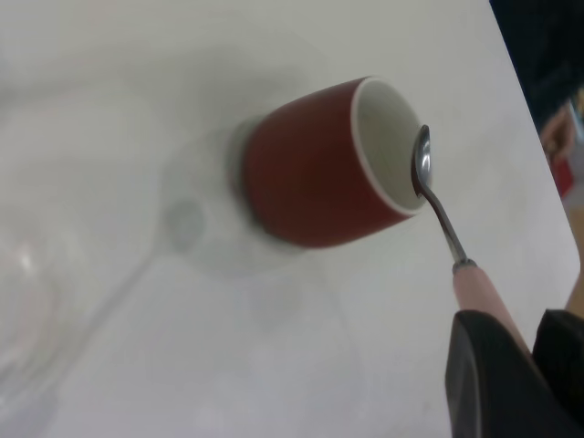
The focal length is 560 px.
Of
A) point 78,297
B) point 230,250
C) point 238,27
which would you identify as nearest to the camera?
point 78,297

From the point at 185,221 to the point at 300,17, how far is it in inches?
8.11

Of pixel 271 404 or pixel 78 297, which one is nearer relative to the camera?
pixel 78 297

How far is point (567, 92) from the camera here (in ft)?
3.758

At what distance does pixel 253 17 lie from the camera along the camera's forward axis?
0.381 metres

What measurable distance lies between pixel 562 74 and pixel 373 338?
940 millimetres

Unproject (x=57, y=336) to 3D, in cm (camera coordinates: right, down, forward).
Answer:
(-10.2, 4.7, 23.9)

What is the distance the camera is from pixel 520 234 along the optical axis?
0.643 m

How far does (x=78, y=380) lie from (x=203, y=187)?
121 millimetres

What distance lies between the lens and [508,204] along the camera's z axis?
63.6 cm

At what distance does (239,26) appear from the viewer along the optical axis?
36.9cm

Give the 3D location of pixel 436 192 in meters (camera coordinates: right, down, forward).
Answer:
(0.127, -0.030, 0.516)

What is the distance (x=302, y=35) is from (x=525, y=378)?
0.364m

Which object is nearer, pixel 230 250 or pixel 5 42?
pixel 5 42

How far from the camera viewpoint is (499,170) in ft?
2.100

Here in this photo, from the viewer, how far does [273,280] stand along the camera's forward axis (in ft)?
1.109

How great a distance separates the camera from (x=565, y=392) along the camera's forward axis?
99 mm
